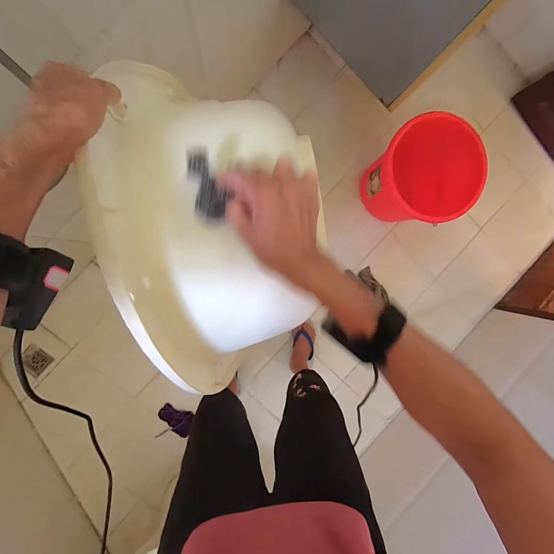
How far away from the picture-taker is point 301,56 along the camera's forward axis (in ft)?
3.36

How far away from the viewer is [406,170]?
0.99 m

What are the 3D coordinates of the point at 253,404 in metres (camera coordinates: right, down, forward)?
(-0.091, 0.497, 1.042)

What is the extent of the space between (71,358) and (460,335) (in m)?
1.58

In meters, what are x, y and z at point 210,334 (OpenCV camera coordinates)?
(-0.090, 0.077, 0.362)

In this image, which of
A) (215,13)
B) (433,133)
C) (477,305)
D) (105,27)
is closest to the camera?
(105,27)

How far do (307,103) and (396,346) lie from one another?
120.2 cm

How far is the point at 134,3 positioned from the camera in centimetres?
46.0

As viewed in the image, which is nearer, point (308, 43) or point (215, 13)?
point (215, 13)

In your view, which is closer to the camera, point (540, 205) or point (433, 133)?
point (433, 133)

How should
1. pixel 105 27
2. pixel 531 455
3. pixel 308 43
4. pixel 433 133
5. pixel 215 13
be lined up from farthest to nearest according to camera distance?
pixel 308 43
pixel 433 133
pixel 215 13
pixel 105 27
pixel 531 455

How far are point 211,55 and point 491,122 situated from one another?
1.12m

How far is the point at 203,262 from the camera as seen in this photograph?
32.1cm

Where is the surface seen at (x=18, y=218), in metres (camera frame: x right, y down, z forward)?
(-0.191, -0.043, 0.197)

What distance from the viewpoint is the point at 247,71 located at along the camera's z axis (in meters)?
0.97

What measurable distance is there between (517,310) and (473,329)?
170mm

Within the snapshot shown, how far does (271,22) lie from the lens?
91.3cm

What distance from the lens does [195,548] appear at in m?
0.33

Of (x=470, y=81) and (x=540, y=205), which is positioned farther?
(x=540, y=205)

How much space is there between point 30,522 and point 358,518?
1.23 metres

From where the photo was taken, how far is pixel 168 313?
35.3cm

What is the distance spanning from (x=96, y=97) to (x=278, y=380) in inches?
41.62

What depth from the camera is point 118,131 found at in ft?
1.05
